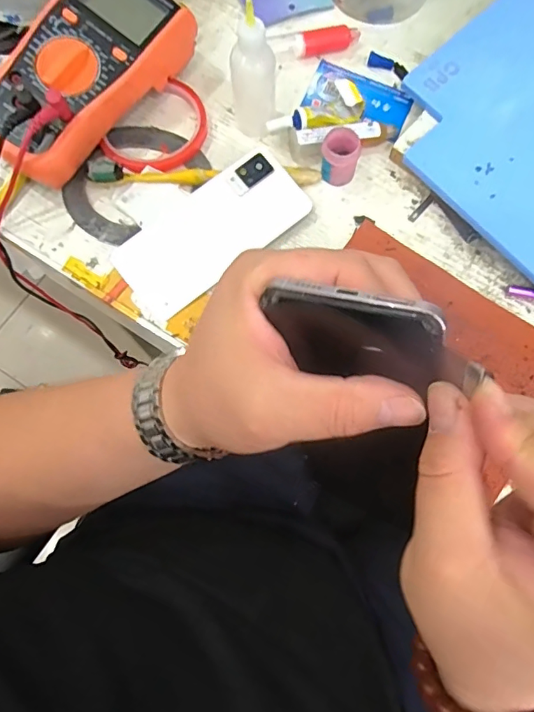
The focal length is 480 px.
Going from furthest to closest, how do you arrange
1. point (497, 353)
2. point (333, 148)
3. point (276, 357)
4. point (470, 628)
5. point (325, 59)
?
point (325, 59) > point (333, 148) > point (497, 353) > point (276, 357) > point (470, 628)

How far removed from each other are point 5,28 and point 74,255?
0.214 m

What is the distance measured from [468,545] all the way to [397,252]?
0.287m

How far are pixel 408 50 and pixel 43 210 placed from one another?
35.2 cm

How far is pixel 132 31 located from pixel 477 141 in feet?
0.928

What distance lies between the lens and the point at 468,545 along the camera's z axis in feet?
0.505

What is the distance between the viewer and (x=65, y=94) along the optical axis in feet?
1.273

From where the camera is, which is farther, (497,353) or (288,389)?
(497,353)

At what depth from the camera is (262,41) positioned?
1.196 ft

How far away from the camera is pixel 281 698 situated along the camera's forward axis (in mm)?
256

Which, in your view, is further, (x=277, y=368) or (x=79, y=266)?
(x=79, y=266)

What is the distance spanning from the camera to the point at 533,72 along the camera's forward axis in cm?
41.6

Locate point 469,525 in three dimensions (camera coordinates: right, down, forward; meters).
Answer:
(0.069, 0.058, 0.155)

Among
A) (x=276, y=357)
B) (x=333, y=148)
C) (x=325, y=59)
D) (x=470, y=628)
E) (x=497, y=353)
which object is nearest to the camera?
(x=470, y=628)

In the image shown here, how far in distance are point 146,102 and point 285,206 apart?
0.157 m

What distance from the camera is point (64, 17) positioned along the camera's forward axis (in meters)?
0.402

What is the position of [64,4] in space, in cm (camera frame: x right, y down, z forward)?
(-15.1, -26.5, 40.5)

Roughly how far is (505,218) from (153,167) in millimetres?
288

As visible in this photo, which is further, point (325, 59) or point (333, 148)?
point (325, 59)

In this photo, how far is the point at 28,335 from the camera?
4.103 ft

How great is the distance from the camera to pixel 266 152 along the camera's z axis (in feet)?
1.363

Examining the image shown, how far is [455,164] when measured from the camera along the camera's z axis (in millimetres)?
393

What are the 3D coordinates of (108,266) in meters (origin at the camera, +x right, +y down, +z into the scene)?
(-0.126, -0.070, 0.406)
